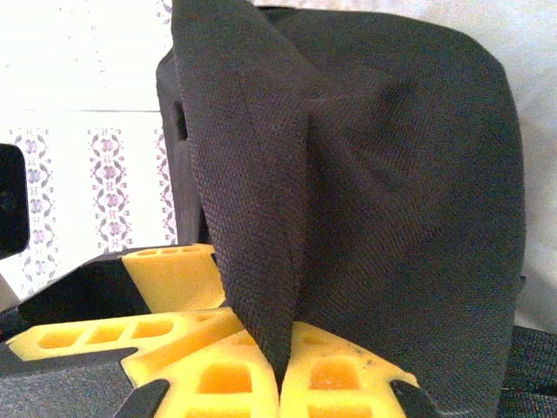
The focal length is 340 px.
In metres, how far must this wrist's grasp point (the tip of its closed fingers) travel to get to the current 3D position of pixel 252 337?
0.019

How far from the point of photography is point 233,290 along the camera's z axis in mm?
78

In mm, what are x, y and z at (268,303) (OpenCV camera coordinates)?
(-2, 21, 79)

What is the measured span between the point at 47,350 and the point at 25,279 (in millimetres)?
708

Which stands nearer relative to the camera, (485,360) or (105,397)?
(105,397)

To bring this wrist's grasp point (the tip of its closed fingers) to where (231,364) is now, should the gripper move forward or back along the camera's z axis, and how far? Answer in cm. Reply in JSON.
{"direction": "back", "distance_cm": 2.3}

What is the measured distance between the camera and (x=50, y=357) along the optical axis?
0.254 ft

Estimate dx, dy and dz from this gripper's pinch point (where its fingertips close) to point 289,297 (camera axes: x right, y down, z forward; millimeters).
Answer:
(2, -15, -11)

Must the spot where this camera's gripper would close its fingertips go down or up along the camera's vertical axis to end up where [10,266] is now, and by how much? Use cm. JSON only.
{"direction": "down", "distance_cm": 6.6}

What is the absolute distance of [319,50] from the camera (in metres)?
0.151

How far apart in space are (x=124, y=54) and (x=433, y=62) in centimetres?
55.1

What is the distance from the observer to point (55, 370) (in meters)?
0.072

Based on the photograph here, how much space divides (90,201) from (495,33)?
2.403 feet

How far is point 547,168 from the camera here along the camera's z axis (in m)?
0.137

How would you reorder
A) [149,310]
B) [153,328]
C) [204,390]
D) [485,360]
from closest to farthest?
[204,390] < [153,328] < [485,360] < [149,310]

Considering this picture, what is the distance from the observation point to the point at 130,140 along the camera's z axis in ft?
2.438

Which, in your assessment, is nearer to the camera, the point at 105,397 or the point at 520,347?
the point at 105,397

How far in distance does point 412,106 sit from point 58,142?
0.753 meters

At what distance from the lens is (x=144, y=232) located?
0.731 meters

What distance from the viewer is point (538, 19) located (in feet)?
0.444

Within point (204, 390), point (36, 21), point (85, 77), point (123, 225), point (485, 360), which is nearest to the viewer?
point (204, 390)

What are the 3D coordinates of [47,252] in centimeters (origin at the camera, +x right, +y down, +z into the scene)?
(-45.0, 7.8, 65.9)

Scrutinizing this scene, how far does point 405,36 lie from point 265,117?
0.100 meters

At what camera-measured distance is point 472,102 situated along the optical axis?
13.8 cm

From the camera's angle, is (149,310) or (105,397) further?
(149,310)

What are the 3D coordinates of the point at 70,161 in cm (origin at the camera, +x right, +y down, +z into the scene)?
(-42.6, -10.5, 69.4)

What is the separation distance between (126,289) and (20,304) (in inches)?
2.18
